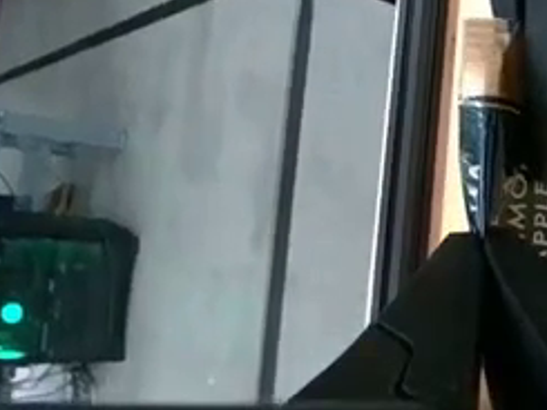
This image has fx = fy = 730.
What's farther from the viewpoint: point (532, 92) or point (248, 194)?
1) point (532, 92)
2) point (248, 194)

2)

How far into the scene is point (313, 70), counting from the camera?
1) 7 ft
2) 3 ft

1)

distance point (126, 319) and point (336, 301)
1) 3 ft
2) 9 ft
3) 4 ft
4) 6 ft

3)

